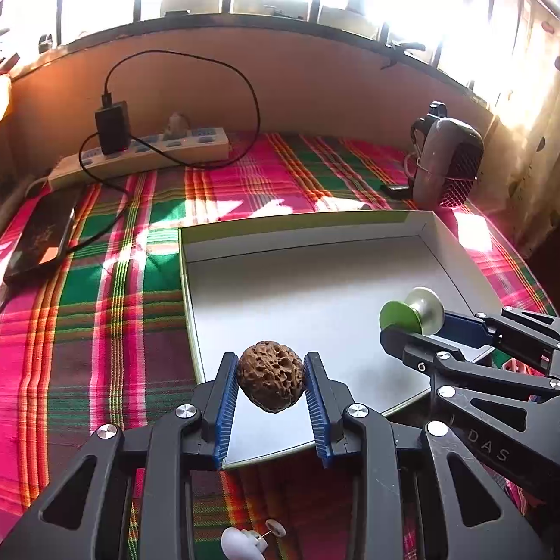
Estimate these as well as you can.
**Question:** Suppose the planner flips the frame vertically. Which side, left or right, holds the cloth @ (91, 349)?
**Answer:** Left.

**Question:** Suppose the image is mirrored across its vertical midline. Is the cloth @ (91, 349) then right or left of centre?
**Answer:** Right.

